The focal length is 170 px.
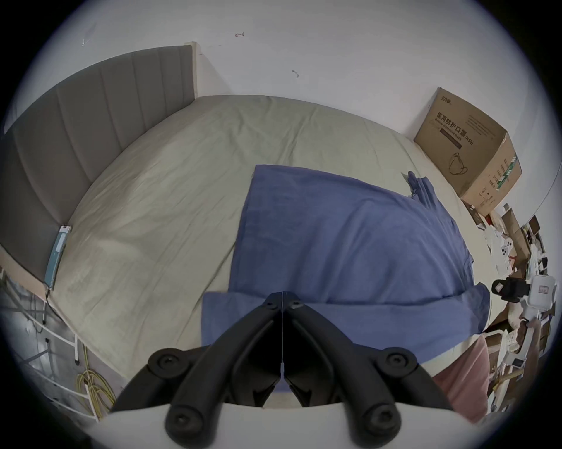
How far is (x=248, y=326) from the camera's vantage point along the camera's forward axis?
0.068 meters

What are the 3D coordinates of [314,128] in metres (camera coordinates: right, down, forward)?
(0.115, -0.341, 0.514)

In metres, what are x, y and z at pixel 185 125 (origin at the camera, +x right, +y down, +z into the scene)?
(-0.334, -0.348, 0.450)

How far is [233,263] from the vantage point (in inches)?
8.38

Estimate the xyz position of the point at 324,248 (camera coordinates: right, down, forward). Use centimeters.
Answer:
(6.5, 3.4, 24.4)

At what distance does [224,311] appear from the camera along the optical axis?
6.81 inches

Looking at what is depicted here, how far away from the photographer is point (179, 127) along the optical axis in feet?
1.456

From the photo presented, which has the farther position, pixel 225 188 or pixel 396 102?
pixel 396 102

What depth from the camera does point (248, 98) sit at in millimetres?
702

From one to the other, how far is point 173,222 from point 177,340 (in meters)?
0.178

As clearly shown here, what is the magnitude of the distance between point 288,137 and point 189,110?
53.1 cm

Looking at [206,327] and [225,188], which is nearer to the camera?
[206,327]

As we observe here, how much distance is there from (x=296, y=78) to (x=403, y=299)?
41.49 inches

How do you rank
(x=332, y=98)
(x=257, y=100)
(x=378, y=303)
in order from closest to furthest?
(x=378, y=303), (x=257, y=100), (x=332, y=98)

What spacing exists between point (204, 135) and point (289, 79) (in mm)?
671

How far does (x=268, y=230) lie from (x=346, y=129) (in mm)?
591

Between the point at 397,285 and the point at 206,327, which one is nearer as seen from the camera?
the point at 206,327

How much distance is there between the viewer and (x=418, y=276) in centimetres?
22.9

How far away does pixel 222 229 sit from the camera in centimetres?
24.1

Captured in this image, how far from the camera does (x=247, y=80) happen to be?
69.6cm

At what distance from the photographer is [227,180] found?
303 millimetres

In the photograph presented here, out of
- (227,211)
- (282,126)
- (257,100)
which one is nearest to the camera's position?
(227,211)

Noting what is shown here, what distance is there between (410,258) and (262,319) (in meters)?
0.307
